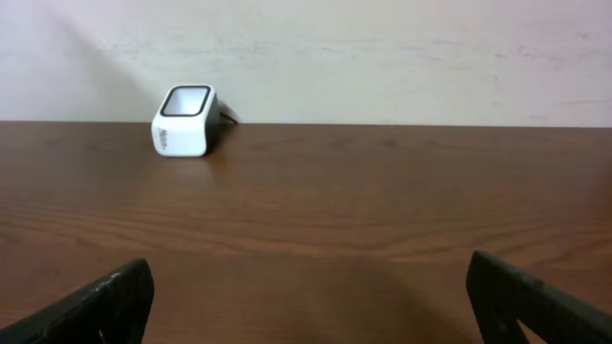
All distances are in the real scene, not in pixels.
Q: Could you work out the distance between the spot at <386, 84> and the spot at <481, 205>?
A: 281 millimetres
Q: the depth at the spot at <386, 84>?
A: 566 millimetres
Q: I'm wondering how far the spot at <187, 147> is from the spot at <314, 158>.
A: 203 millimetres
